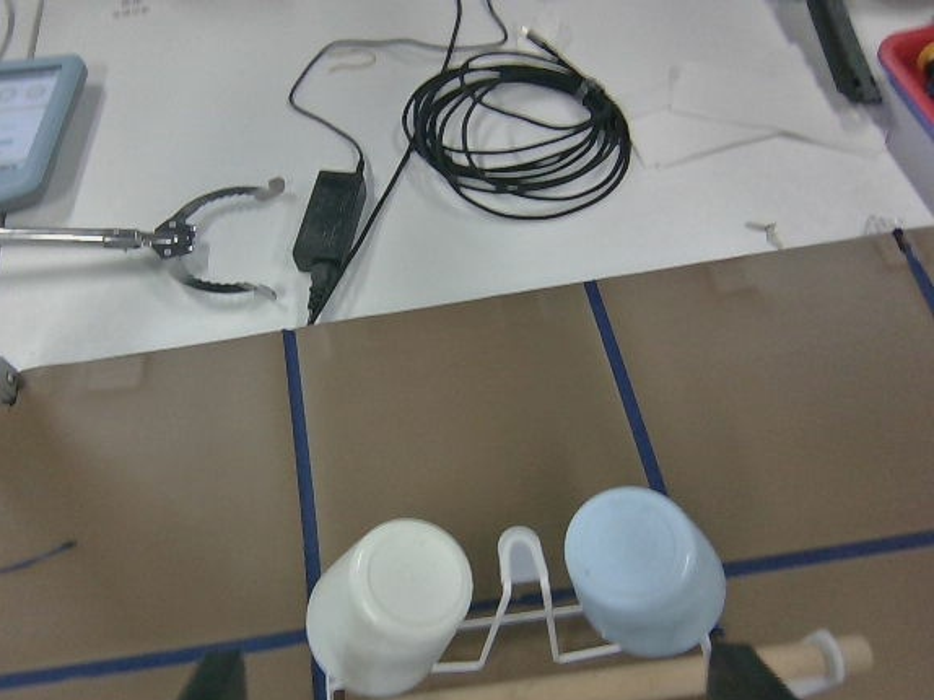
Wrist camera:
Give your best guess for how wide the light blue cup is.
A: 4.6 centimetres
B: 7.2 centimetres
B
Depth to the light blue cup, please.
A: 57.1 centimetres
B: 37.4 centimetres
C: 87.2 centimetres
B
